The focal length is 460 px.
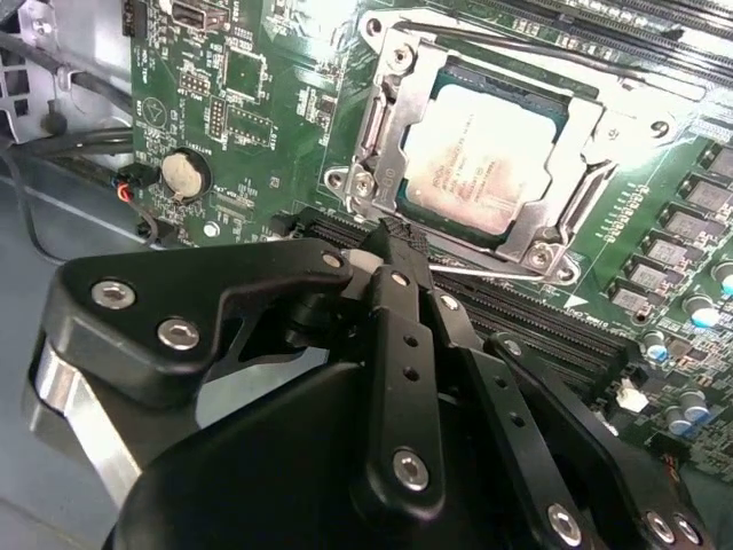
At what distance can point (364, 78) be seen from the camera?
157mm

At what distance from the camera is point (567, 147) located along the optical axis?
0.462ft

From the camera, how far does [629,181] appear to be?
146 mm

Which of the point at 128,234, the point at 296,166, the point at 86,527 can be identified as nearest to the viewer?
the point at 86,527

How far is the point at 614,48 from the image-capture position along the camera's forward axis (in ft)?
0.42

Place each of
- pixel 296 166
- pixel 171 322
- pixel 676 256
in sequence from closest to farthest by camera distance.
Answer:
pixel 171 322
pixel 676 256
pixel 296 166

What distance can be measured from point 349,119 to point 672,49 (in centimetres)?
10.0

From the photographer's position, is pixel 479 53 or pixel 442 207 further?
pixel 442 207

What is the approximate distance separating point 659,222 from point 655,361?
0.184 ft

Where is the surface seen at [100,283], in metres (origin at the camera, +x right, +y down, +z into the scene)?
(-0.041, 0.002, 0.070)

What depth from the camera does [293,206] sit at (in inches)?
7.54

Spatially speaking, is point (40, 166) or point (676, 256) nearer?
point (676, 256)

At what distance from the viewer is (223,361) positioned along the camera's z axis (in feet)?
0.30

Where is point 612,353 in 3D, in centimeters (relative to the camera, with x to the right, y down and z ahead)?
(9.5, 3.1, 17.4)

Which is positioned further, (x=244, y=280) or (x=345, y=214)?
(x=345, y=214)

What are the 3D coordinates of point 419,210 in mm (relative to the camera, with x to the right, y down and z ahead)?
(21, -23, 169)

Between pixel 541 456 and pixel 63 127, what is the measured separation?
0.26 meters

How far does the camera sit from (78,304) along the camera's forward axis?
65 mm

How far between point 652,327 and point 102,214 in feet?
0.82

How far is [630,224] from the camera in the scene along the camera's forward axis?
152 millimetres

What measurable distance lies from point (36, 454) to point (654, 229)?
20.6 centimetres

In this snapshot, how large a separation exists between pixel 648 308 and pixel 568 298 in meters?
0.03

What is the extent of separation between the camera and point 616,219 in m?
0.15
